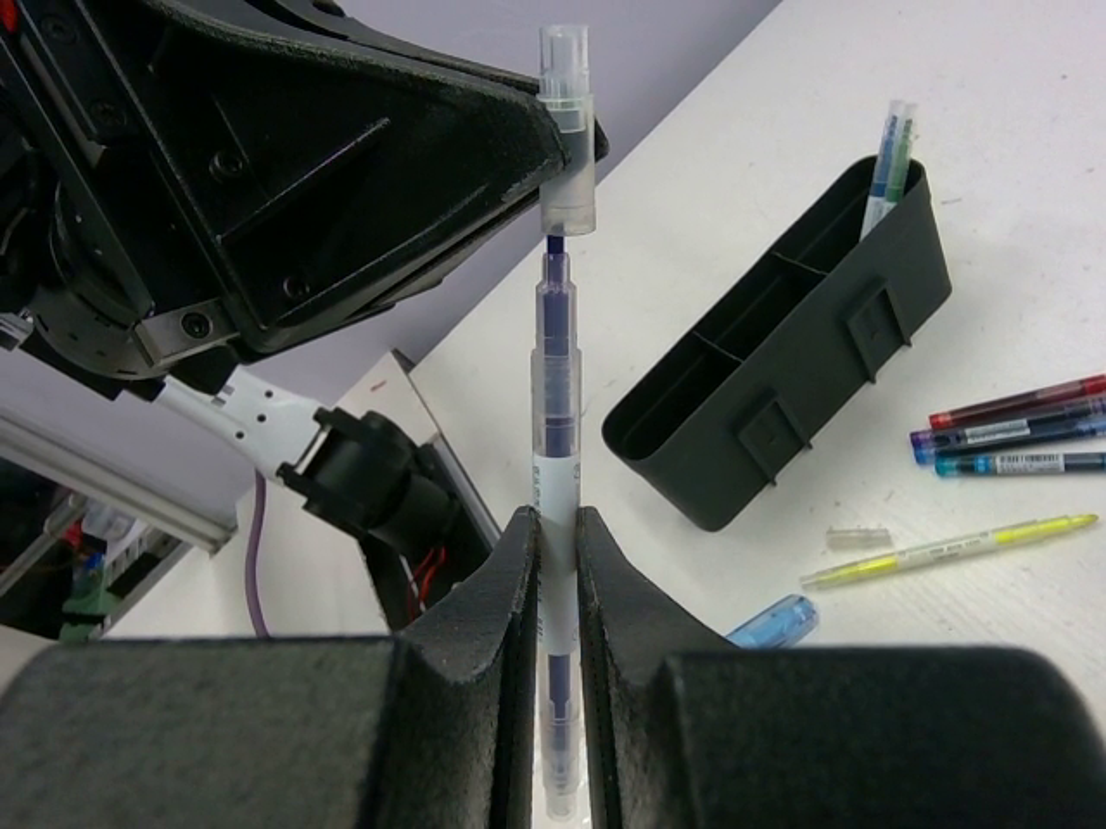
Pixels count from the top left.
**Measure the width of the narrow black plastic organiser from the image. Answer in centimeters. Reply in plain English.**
roughly 10.4cm

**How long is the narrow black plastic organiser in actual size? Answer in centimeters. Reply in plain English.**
Roughly 22.7cm.

